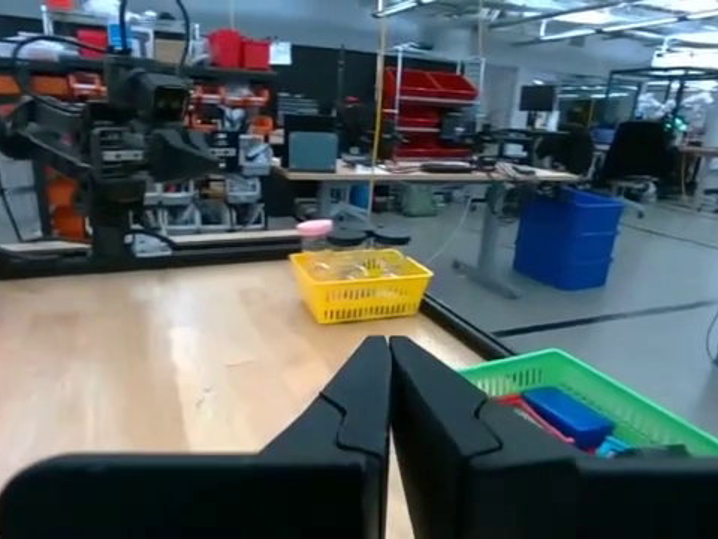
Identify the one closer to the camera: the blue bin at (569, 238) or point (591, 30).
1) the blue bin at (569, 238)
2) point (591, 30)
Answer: 1
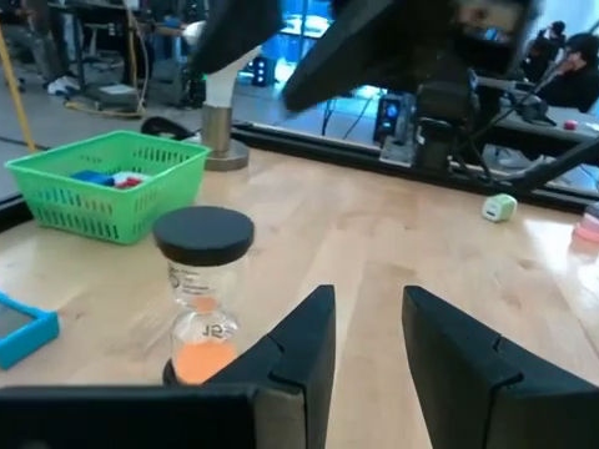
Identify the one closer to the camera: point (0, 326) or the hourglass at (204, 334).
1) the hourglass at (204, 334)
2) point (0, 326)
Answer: 1
